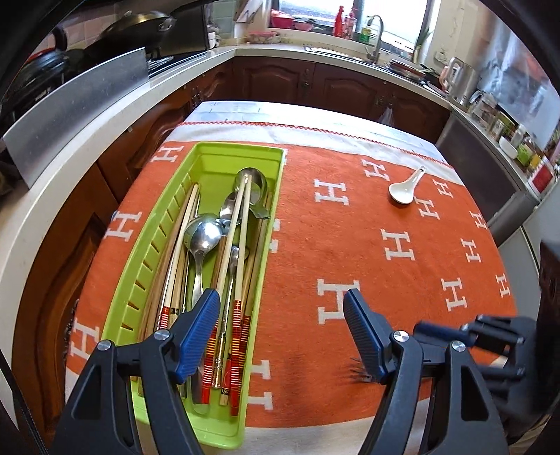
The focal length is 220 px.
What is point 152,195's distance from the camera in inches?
9.82

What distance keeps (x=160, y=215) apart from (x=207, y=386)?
163mm

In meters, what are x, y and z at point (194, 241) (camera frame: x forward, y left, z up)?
(0.199, 0.083, -0.004)

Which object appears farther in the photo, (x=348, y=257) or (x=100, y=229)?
(x=100, y=229)

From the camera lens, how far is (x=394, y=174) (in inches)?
13.00

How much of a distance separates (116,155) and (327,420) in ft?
1.466

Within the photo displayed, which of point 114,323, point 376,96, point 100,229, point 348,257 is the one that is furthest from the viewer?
point 376,96

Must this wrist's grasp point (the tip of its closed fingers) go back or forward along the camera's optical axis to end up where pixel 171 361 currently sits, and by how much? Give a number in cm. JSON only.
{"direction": "back", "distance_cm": 6.6}

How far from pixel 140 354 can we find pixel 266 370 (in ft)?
0.403

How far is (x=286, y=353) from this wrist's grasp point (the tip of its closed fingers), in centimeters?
7.4

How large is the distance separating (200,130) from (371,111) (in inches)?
34.42

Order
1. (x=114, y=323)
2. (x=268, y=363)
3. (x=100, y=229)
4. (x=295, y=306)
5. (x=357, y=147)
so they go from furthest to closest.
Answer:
(x=357, y=147) → (x=100, y=229) → (x=295, y=306) → (x=268, y=363) → (x=114, y=323)

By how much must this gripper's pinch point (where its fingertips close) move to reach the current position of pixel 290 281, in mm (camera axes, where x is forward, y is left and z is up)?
(74, -12, -8)

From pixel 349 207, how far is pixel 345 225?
0.033 m

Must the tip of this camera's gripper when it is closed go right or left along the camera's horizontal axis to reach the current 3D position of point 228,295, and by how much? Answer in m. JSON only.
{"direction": "left", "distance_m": 0.044}

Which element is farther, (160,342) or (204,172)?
(204,172)

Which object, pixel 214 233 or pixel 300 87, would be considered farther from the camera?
pixel 300 87

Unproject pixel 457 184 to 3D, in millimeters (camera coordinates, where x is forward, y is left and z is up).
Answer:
(366, -423, 126)

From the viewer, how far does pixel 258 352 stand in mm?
164

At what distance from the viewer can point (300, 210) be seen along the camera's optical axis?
25.7 cm

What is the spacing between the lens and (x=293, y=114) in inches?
16.74

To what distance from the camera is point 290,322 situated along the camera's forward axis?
0.182 metres

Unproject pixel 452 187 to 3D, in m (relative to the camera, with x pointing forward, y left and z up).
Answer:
(0.351, -0.383, 0.111)

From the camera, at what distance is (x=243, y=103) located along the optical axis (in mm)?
447

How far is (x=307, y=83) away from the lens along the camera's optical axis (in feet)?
2.542

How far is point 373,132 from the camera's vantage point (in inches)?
16.81

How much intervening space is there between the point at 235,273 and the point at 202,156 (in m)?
0.169
